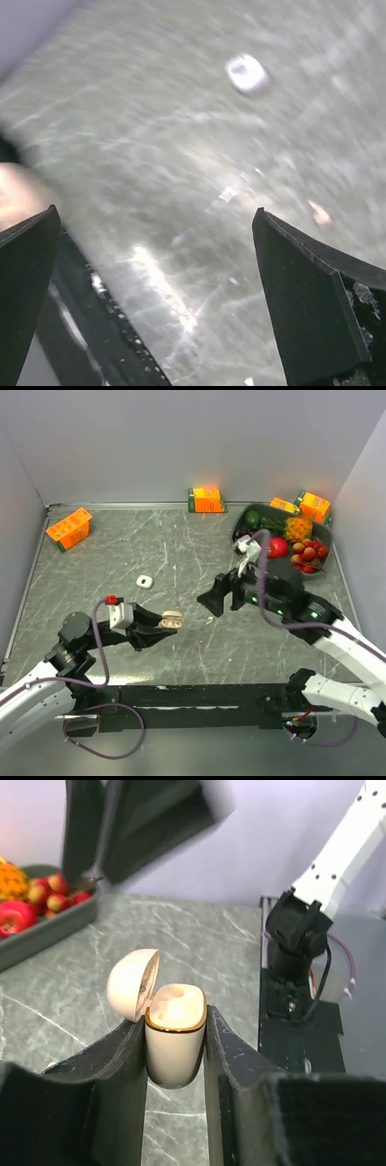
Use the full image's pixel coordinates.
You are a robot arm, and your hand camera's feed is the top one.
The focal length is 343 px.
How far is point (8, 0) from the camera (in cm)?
63.2
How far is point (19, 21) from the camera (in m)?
0.669
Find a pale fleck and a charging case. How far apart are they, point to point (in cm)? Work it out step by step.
Pale fleck: at (320, 215), depth ≈ 39.5 cm
Charging case: at (247, 73), depth ≈ 49.4 cm
Difference in the image plane ≈ 20.3 cm
Depth difference = 49.4 − 39.5 = 9.9 cm
Total distance = √(difference in the image plane² + depth difference²) = √(20.3² + 9.9²) = 22.6 cm
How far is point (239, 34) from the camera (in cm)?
52.3
